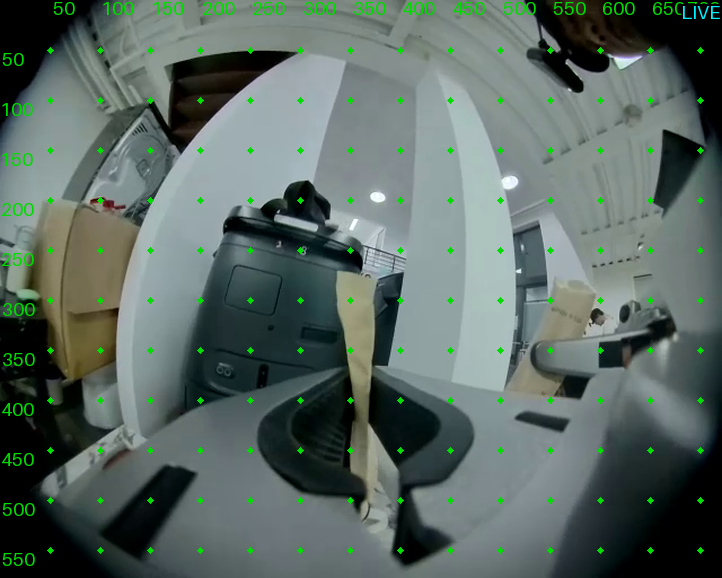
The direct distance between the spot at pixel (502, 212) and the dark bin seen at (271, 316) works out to 70.8 cm.
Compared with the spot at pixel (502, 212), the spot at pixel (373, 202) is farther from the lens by 528.6 cm.
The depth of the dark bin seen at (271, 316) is 45.3 cm.
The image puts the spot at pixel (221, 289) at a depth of 41.7 cm.
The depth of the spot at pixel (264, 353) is 43.2 cm.
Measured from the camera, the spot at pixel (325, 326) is 51.4 cm away.
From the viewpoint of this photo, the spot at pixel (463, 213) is 31.1 cm away.
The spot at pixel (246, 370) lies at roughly 40.7 cm from the camera.
